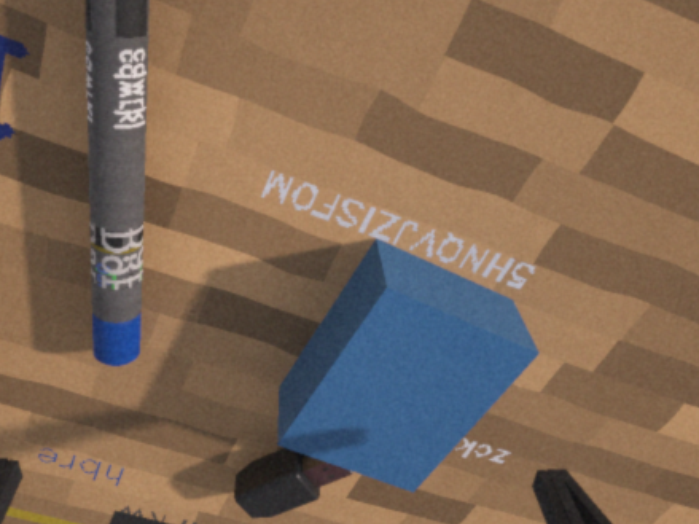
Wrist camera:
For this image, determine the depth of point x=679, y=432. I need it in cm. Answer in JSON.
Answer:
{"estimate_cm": 19.2}
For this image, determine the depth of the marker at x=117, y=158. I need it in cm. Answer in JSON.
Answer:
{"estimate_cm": 12.4}
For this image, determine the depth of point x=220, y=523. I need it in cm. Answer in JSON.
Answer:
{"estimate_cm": 20.2}
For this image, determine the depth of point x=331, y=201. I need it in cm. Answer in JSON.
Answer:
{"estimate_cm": 14.5}
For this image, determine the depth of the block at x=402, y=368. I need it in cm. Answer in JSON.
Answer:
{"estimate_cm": 14.5}
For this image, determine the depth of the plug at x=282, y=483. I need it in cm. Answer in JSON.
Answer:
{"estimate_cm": 17.5}
